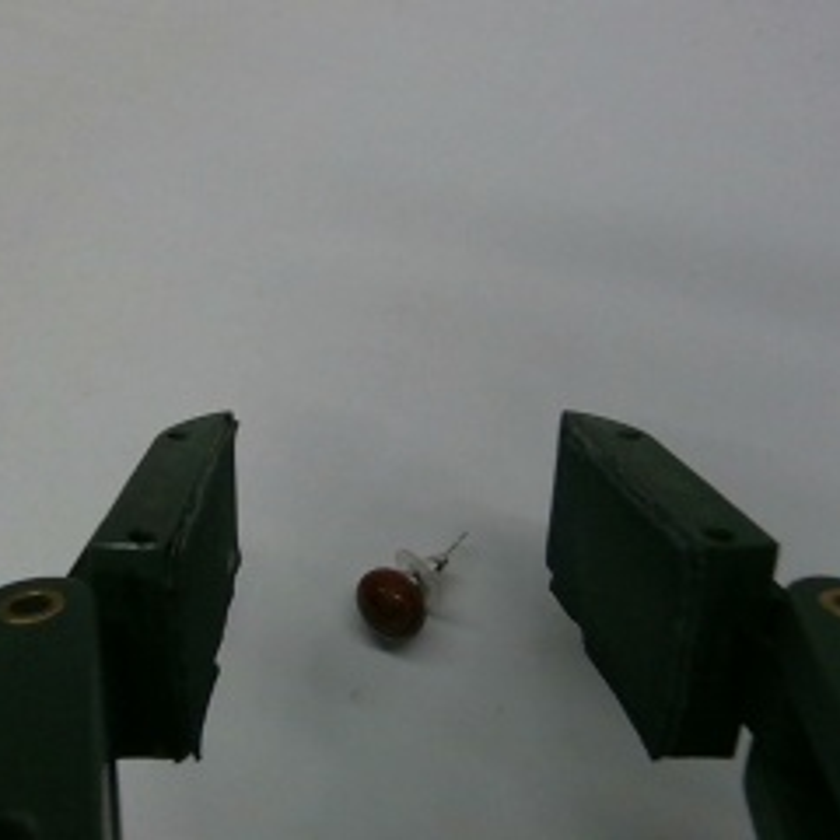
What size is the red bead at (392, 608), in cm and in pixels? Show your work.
Real size: about 1.0 cm
Endpoints: (392, 568), (392, 638)
Apparent size = 638 - 568 = 70 px
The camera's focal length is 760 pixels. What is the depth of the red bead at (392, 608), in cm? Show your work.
Depth = focal length * real size / apparent size = 760 * 1.0 / 70 = 10.9 cm
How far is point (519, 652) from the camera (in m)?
0.11
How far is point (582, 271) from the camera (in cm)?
14.7
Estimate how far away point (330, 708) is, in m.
0.11
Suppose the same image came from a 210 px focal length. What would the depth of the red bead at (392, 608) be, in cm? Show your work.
Depth = focal length * real size / apparent size = 210 * 1.0 / 70 = 3.0 cm
